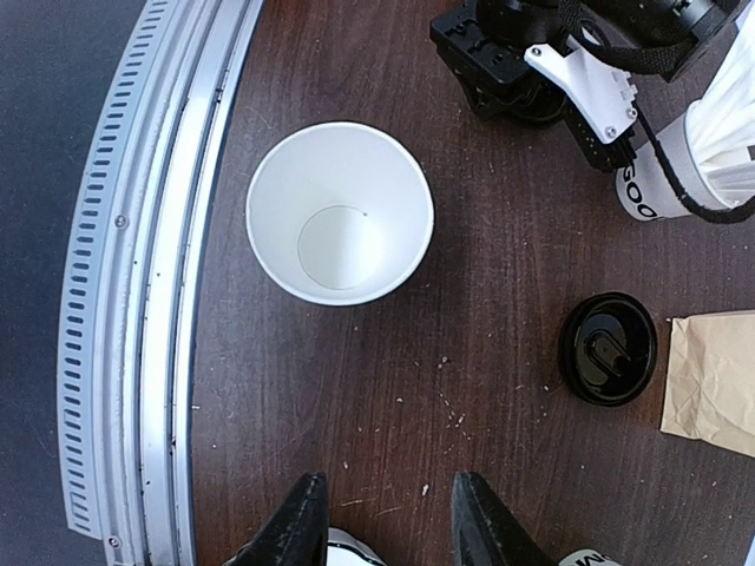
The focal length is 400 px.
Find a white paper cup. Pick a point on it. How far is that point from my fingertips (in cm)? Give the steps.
Where the fingertips would meet: pixel (389, 494), depth ≈ 9.2 cm
White paper cup: pixel (339, 201), depth ≈ 27.9 cm
Ahead = object depth − fingertip depth = 27.9 − 9.2 = 18.7 cm
Right of the fingertips ≈ -3.3 cm
Down from the fingertips ≈ -11.0 cm
Distance = √(ahead² + right² + down²) = √(18.7² + (-3.3)² + (-11.0)²) = 21.9 cm
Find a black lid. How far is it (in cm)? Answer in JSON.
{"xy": [609, 339], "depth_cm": 28.8}
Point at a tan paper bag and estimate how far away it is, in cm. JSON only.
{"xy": [709, 406], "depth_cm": 24.3}
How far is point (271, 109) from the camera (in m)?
0.293
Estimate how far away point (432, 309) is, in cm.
29.2
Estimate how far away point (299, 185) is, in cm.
22.4
